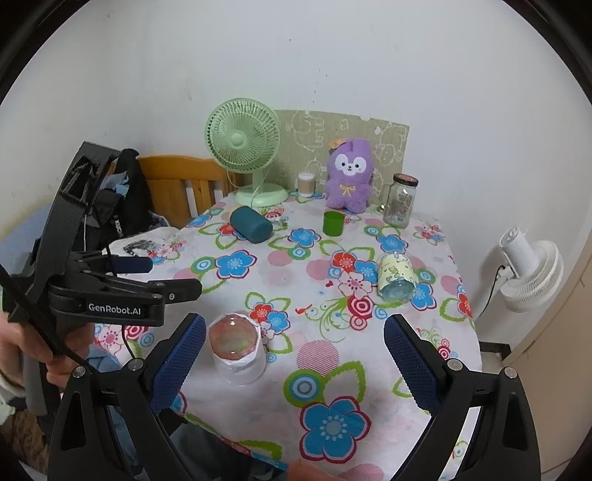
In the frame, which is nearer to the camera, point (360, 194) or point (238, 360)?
point (238, 360)

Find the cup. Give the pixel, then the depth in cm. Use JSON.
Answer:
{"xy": [237, 352], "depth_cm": 22.6}

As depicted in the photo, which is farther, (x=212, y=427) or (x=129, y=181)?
(x=129, y=181)

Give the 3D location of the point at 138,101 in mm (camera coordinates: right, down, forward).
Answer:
(-755, -735, 725)

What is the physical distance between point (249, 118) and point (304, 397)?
595 millimetres

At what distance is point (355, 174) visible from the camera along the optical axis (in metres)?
0.613

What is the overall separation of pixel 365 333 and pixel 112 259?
352mm

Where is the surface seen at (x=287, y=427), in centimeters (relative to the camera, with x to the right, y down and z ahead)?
(-0.8, 20.6, 21.0)

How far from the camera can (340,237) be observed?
54.7 centimetres

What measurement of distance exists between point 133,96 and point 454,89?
4.409ft

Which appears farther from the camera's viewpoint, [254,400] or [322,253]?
[322,253]

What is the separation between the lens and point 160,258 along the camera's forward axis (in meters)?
0.464

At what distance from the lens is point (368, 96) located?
0.544m

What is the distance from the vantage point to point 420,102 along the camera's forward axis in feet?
1.626

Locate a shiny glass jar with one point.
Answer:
(402,202)

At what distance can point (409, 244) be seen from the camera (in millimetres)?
534

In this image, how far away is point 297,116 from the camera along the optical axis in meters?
0.648

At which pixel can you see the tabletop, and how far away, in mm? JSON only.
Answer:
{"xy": [333, 374], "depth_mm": 272}

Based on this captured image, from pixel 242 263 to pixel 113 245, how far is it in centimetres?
60.4

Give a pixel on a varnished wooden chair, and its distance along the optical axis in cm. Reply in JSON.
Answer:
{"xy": [178, 185], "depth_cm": 90.1}

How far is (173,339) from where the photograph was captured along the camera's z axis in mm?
83

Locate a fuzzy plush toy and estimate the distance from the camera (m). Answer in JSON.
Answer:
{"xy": [350, 174], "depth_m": 0.615}
